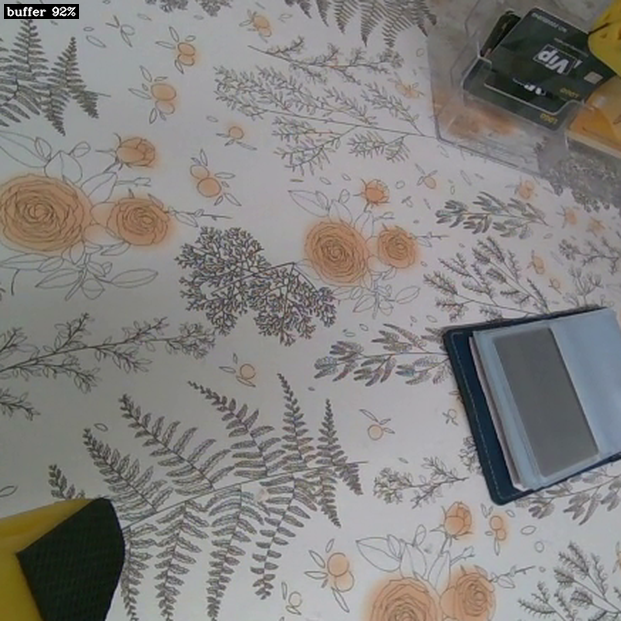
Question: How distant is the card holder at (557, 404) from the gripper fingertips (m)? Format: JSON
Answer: {"answer_m": 0.27}

